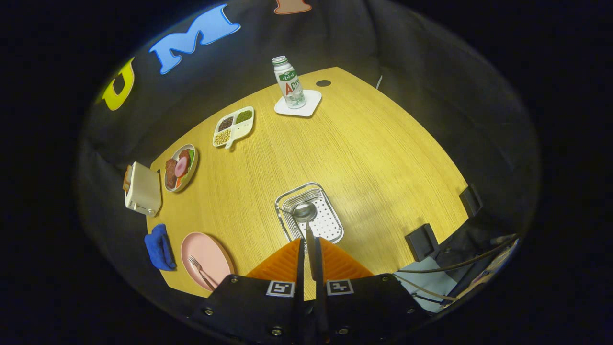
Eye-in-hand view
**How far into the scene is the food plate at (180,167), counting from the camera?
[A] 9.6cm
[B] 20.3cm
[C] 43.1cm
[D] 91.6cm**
C

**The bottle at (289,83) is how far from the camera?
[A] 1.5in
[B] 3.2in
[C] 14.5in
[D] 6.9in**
C

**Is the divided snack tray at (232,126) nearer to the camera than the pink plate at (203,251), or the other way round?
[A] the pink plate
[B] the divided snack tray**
A

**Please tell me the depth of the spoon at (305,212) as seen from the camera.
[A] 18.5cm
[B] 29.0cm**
B

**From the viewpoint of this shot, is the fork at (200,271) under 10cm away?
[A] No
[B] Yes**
A

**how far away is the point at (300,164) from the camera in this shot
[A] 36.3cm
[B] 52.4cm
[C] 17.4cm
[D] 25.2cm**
A

